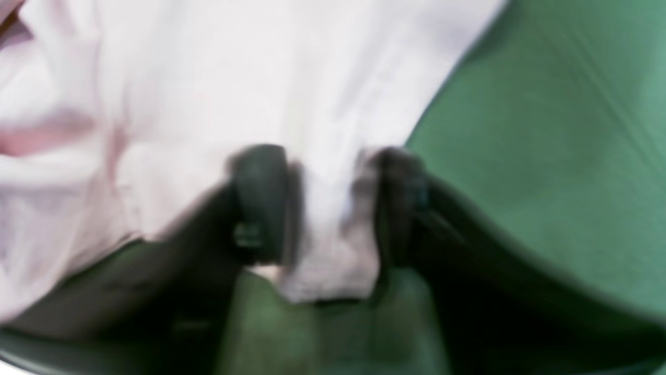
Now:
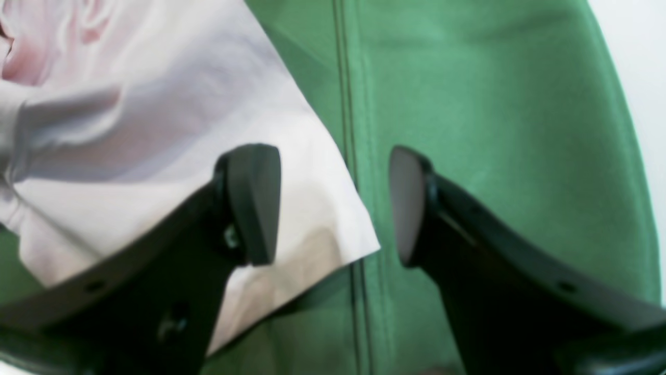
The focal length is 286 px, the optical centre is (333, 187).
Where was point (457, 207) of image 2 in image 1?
on the gripper
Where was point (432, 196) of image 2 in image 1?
on the gripper
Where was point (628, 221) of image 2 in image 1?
out of view
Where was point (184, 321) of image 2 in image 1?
on the gripper
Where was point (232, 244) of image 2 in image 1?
on the gripper
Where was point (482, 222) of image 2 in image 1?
on the gripper
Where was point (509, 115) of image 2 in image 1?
out of view
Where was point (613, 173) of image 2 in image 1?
out of view
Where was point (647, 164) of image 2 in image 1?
out of view
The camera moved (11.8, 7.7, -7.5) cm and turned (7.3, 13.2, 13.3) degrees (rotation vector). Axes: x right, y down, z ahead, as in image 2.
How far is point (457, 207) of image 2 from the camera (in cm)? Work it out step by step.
In image 1: it moves with the camera, so can't triangulate
Depth by eye ≈ 7.6 cm
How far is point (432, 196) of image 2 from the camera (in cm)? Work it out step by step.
In image 1: it moves with the camera, so can't triangulate
Depth by eye ≈ 8.1 cm
